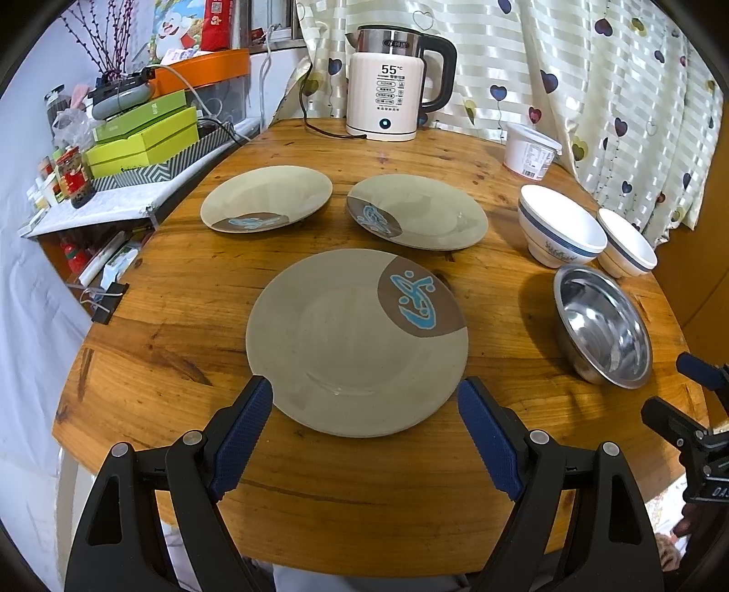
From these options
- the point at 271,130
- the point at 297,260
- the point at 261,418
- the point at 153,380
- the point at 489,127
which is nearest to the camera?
the point at 261,418

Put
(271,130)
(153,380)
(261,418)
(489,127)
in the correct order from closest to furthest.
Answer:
1. (261,418)
2. (153,380)
3. (271,130)
4. (489,127)

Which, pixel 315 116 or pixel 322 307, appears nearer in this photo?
pixel 322 307

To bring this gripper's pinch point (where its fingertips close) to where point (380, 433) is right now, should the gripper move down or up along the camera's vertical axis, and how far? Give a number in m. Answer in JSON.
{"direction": "down", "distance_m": 0.035}

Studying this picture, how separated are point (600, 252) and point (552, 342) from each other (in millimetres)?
109

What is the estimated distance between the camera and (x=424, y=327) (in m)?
0.195

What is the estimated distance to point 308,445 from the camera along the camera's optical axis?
146 millimetres

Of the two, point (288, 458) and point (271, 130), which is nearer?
point (288, 458)

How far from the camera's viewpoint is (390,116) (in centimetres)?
42.6

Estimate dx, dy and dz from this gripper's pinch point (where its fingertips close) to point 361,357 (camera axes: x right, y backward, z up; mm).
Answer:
(0, -52, 1)

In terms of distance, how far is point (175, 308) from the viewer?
201 millimetres

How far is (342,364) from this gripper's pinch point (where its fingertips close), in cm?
4.9

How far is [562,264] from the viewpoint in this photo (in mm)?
234

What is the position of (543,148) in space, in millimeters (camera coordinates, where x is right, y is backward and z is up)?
(320, -360, 278)

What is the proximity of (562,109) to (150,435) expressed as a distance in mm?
889

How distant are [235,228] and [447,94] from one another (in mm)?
494

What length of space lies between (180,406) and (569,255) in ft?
1.126

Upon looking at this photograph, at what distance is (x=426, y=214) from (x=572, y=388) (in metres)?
0.223

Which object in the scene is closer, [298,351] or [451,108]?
[298,351]

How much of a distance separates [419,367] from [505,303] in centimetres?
10.8

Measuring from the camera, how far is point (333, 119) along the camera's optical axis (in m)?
0.567

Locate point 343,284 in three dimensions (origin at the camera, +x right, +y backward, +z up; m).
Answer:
(-0.015, -0.217, 0.017)

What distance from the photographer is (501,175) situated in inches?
16.27

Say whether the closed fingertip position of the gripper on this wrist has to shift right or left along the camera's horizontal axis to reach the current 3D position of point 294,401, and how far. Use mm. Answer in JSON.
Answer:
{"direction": "left", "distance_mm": 39}

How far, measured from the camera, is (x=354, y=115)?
445 millimetres

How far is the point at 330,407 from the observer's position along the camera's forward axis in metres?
0.154

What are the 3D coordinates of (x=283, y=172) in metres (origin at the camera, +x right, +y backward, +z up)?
(-0.100, -0.316, 0.168)
